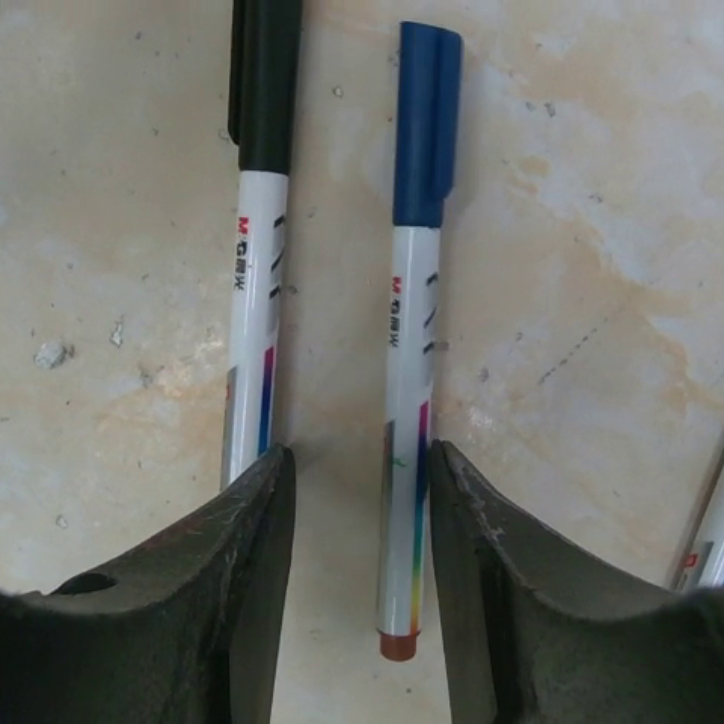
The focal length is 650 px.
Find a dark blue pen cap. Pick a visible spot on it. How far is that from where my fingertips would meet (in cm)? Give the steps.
Where the fingertips would meet: at (363, 456), depth ≈ 14.9 cm
Dark blue pen cap: at (430, 44), depth ≈ 13.0 cm
Ahead = object depth − fingertip depth = 13.0 − 14.9 = -1.9 cm
Right of the fingertips ≈ 1.4 cm
Down from the fingertips ≈ -8.5 cm
Distance = √(ahead² + right² + down²) = √((-1.9)² + 1.4² + (-8.5)²) = 8.8 cm
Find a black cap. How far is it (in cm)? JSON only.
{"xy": [261, 41], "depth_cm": 12.7}
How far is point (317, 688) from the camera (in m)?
0.16
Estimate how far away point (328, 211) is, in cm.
14.3
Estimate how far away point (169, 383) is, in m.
0.15
